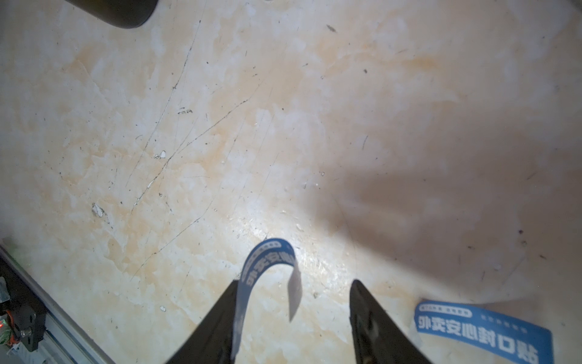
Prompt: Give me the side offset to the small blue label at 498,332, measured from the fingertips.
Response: 11.1 cm right

